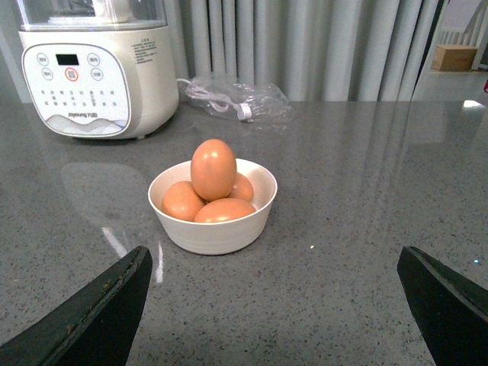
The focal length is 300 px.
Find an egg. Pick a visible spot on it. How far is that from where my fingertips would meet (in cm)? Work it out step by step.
Where the fingertips would meet: at (268, 255), depth ~ 10.0 cm
Egg: at (214, 165), depth ~ 26.0 cm
Forward = object depth - fingertip depth = 26.0 - 10.0 = 16.0 cm
Right of the fingertips ~ -3.4 cm
Down from the fingertips ~ -4.0 cm
Distance = sqrt(forward**2 + right**2 + down**2) = sqrt(16.0**2 + (-3.4)**2 + (-4.0)**2) = 16.8 cm
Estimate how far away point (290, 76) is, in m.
0.712
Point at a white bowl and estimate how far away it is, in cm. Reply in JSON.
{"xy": [217, 238], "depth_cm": 24.6}
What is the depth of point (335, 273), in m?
0.251
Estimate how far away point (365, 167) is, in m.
0.417
